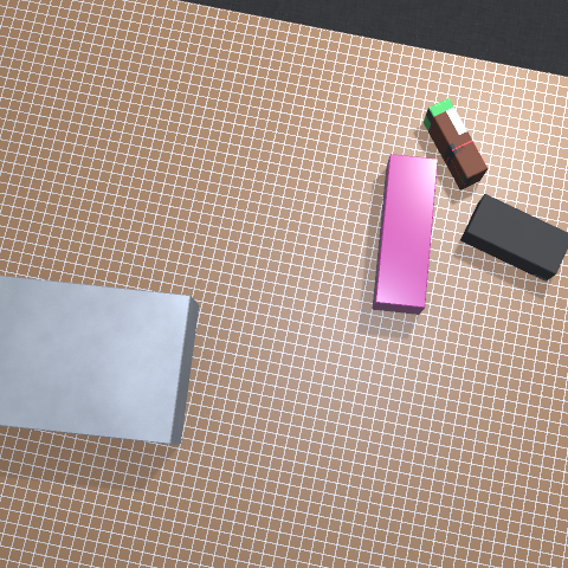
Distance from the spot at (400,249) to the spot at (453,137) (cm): 11.6
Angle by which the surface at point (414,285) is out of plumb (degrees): 90
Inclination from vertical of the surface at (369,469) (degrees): 90
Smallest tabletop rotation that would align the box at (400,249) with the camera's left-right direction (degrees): 83
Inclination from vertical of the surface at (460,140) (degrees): 90
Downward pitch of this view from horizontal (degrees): 79
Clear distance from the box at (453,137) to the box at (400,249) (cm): 1.6
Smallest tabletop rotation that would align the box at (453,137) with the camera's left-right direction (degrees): 64
